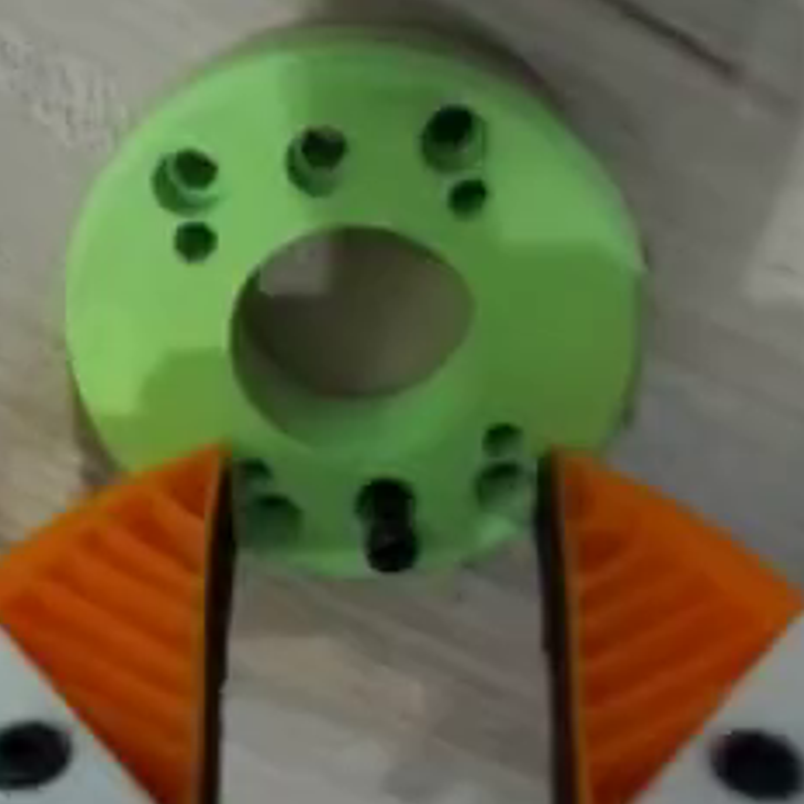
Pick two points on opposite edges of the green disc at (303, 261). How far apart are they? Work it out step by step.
Physical size: about 8.1 cm
Opposite edges: (126, 142), (574, 445)
Size in the image = sqrt((574 - 126)^2 + (445 - 142)^2) = 541 px
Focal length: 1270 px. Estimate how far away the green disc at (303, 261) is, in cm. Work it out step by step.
Depth = focal length * physical size / size in the image = 1270 * 8.1 / 541 = 19.0 cm
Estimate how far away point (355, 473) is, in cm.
20.1
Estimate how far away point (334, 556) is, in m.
0.209
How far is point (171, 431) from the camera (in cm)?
19.8
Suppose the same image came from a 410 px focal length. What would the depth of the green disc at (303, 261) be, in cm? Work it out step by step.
Depth = focal length * physical size / size in the image = 410 * 8.1 / 541 = 6.1 cm
